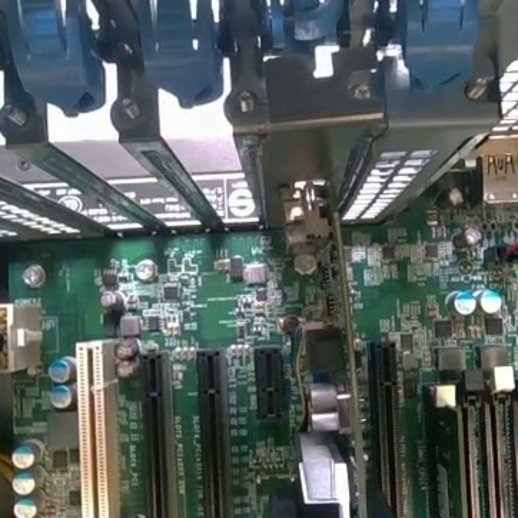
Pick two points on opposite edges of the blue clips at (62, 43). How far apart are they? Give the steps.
Real size ≈ 1.3 cm
Endpoints: (11, 56), (92, 36)
Size in the image = √((92 − 11)² + (56 − 36)²) = 83 px
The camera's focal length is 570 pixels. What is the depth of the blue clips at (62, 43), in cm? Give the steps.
Distance from the camera = focal length × real size ÷ size in the image = 570 × 1.3 ÷ 83 = 8.9 cm
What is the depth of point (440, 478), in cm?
19.7
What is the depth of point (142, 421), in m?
0.205
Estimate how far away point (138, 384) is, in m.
0.205
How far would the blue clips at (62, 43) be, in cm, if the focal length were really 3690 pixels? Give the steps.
Distance from the camera = focal length × real size ÷ size in the image = 3690 × 1.3 ÷ 83 = 57.8 cm
